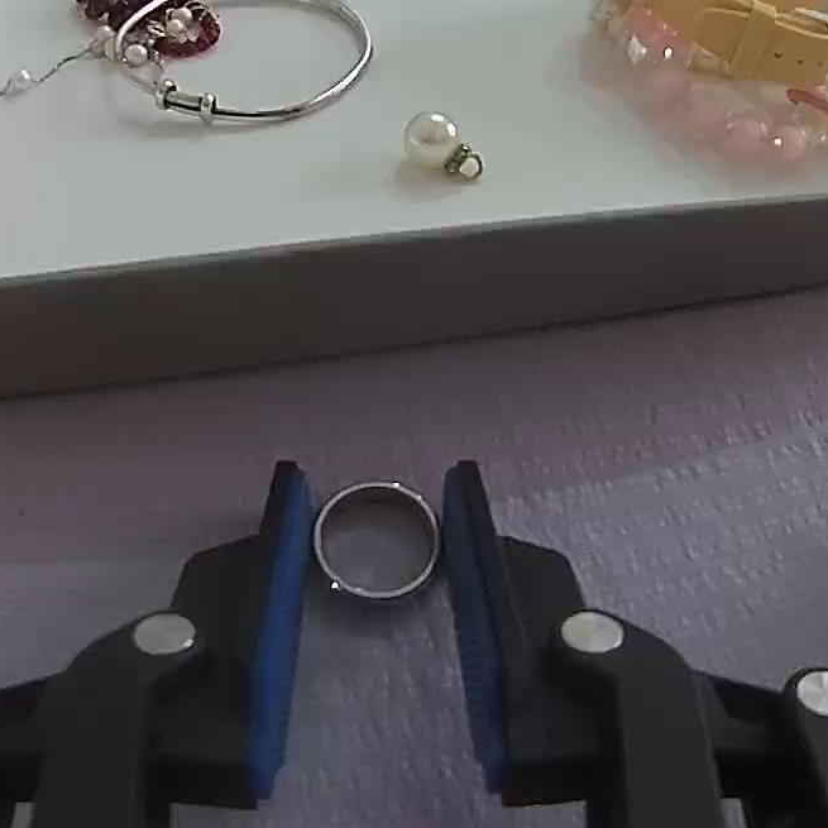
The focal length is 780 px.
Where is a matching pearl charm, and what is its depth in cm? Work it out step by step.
Position in the image: (432, 144)
Edge pixels: (410, 120), (470, 179)
Span in the image = sqrt((470 - 410)^2 + (179 - 120)^2) = 84 px
True span: about 2.0 cm
Depth = focal length * true span / span in the image = 780 * 2.0 / 84 = 18.6 cm
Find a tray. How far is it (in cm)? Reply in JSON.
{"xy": [61, 235], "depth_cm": 16.2}
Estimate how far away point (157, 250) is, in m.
0.16
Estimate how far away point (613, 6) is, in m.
0.22
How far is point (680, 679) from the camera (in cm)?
6.8
